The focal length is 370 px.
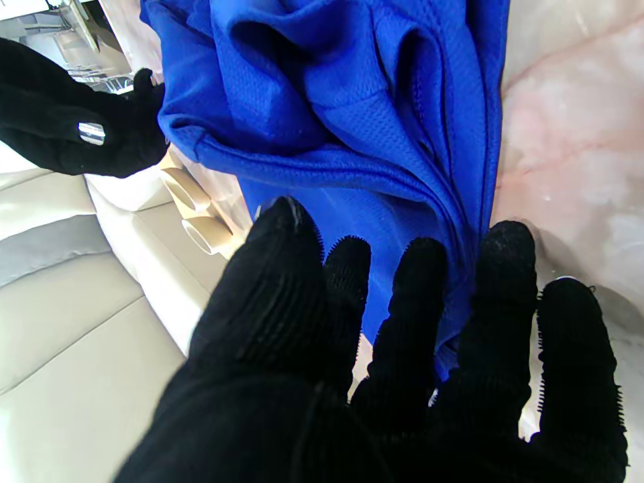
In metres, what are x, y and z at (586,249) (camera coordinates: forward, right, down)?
(0.108, 0.083, 0.002)

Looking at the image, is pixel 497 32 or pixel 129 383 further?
pixel 129 383

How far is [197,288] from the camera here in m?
0.585

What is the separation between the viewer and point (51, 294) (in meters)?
0.612

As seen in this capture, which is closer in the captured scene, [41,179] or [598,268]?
[598,268]

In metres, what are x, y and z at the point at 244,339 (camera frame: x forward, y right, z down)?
(0.061, -0.012, 0.016)

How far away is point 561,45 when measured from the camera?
8.8cm

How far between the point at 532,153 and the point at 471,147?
0.060 feet

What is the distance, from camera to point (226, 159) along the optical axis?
0.493ft

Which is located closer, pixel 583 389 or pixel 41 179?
pixel 583 389

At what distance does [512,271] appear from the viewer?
0.106 m

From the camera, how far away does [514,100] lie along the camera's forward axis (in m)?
0.105

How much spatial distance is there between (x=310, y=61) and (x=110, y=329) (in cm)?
55.5

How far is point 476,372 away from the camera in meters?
0.100

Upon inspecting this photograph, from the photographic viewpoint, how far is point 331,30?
0.417ft

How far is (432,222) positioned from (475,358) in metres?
0.057

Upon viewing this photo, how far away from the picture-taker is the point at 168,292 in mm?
579

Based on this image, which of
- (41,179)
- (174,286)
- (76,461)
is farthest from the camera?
(41,179)

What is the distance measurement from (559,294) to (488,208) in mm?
38

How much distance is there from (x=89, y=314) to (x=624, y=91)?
66.9cm

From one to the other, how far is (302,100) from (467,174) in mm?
69

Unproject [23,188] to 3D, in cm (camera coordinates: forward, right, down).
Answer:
(83.8, -63.8, -11.4)

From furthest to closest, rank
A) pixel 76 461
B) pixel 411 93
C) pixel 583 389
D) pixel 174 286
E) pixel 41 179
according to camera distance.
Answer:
pixel 41 179 > pixel 174 286 > pixel 76 461 > pixel 411 93 > pixel 583 389
